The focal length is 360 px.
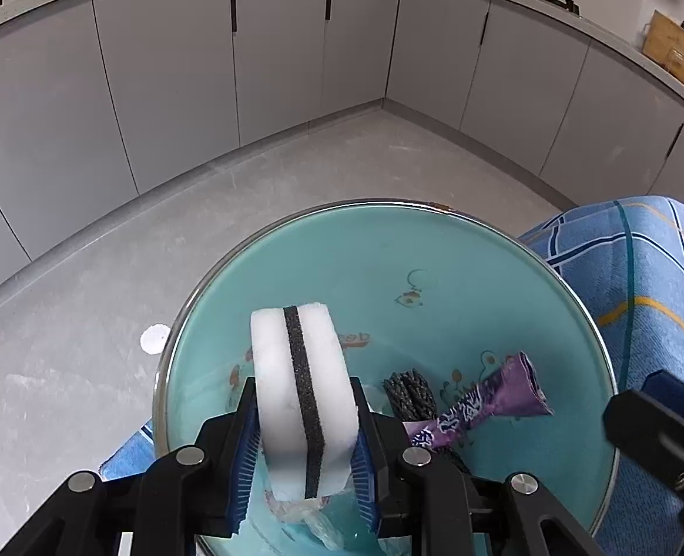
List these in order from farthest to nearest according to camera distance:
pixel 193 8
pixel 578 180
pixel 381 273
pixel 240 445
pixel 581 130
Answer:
1. pixel 578 180
2. pixel 581 130
3. pixel 193 8
4. pixel 381 273
5. pixel 240 445

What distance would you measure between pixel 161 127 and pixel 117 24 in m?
0.355

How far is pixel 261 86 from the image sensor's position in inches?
42.27

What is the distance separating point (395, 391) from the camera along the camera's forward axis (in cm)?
29.2

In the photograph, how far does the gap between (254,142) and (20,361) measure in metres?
1.055

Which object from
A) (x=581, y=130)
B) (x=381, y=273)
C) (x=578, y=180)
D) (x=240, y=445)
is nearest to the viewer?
(x=240, y=445)

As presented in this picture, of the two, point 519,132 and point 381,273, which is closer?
point 381,273

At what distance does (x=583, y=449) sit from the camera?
5.58 inches

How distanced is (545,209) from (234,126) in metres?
1.260

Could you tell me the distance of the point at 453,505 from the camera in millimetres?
61

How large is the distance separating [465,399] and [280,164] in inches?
46.95

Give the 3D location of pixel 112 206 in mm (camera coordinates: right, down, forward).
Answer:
(-674, -225, 912)

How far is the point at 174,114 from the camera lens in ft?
2.947

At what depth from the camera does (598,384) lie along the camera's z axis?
152mm

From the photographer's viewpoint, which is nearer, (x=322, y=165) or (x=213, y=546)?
(x=213, y=546)

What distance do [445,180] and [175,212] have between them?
99.3 cm

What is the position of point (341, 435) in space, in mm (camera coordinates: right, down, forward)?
(0, 41, 88)

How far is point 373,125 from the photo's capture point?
5.136ft

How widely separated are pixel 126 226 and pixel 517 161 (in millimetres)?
1515

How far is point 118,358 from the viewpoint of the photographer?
2.379ft

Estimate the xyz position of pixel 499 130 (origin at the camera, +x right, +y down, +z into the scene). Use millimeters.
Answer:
(678, -625, 1347)

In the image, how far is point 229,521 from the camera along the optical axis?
0.060m

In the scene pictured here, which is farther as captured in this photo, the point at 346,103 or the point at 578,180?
the point at 346,103
